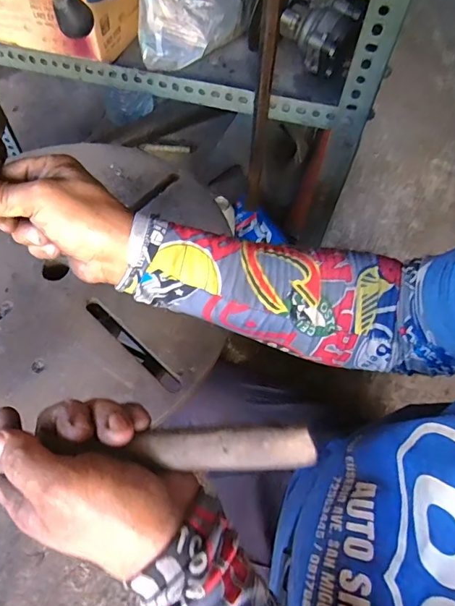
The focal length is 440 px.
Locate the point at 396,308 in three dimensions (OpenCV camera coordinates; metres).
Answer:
(0.115, 0.001, 0.322)

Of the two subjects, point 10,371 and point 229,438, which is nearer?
point 229,438

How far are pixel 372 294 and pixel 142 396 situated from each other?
0.218 m

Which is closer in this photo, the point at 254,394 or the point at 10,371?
the point at 10,371

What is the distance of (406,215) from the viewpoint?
112.4cm

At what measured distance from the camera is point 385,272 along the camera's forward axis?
323 mm

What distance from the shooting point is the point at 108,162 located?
0.544 metres

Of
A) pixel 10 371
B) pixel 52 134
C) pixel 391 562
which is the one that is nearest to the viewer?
pixel 391 562

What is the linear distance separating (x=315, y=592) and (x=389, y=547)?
0.065 m

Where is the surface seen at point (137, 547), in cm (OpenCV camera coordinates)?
(-4.7, 11.8, 22.2)

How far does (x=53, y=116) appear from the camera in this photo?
4.301 feet

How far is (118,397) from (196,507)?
18.1 cm

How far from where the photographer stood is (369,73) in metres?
0.482

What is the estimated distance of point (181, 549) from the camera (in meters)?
0.226

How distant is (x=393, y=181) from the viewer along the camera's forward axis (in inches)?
45.85

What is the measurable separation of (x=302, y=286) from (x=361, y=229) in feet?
2.973

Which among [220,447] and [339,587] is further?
[339,587]

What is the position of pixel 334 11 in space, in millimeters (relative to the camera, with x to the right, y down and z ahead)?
(125, -354, 514)

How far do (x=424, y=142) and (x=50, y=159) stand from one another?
124.8cm

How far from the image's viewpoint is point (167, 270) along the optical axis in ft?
0.966

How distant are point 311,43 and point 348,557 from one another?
53.9cm

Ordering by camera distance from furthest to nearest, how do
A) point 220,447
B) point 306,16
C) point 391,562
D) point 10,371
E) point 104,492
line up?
1. point 306,16
2. point 10,371
3. point 391,562
4. point 220,447
5. point 104,492

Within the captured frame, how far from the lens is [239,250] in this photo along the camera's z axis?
31.0 centimetres
